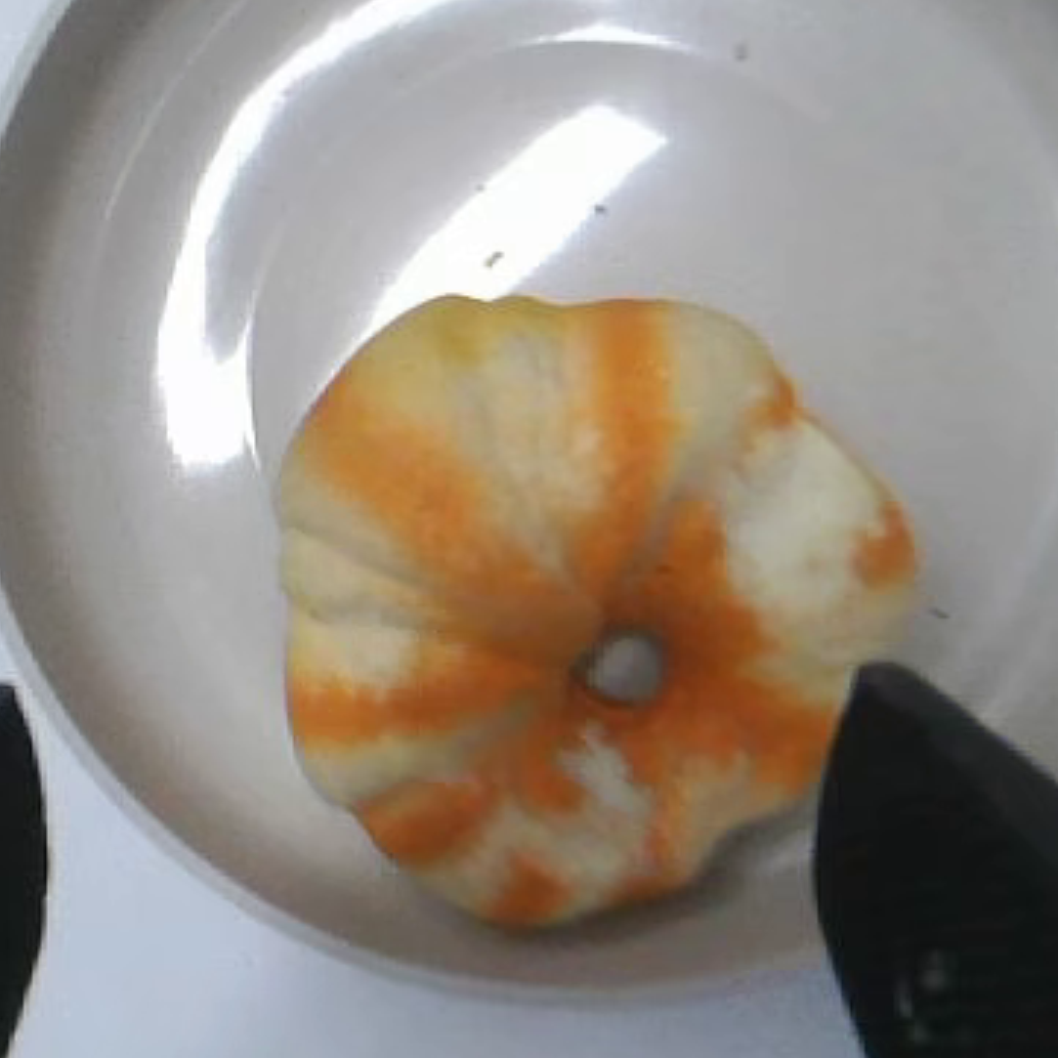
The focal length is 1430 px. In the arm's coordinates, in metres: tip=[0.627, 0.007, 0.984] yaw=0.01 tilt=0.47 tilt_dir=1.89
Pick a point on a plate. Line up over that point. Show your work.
Plate: pixel (95, 230)
Spot straight below the gripper: (549, 643)
Gap right in the image ~ -0.088 m
Gap up in the image ~ 0.081 m
Image right, in the arm's axes = (cos(yaw), sin(yaw)) = (cos(0.01), sin(0.01)) = (1.000, 0.010)
Image up, in the arm's axes = (-sin(yaw), cos(yaw)) = (-0.010, 1.000)
Move = gap right * image right + gap up * image up = -0.088 * (1.000, 0.010) + 0.081 * (-0.010, 1.000) = (-0.089, 0.080) m
Goal = tip + move = (0.627, 0.007) + (-0.089, 0.080) = (0.538, 0.087) m
Distance to move = sqrt((-0.089)**2 + 0.080**2) = 0.120 m
Lined up to begin with (within 0.02 m)? 0.120 >= 0.02, so no
